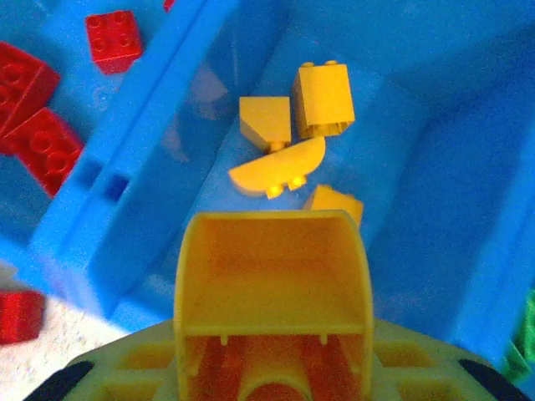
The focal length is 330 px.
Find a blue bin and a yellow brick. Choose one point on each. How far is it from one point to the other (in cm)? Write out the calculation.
Blue bin: at (435, 154), depth ≈ 20.5 cm
Yellow brick: at (322, 99), depth ≈ 20.7 cm
Difference in the image plane ≈ 8.0 cm
Depth difference = 20.7 − 20.5 = 0.2 cm
Distance = √(difference in the image plane² + depth difference²) = √(8.0² + 0.2²) = 8.0 cm
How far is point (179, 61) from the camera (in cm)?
12.4
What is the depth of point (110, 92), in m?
0.230
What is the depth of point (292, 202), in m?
0.232
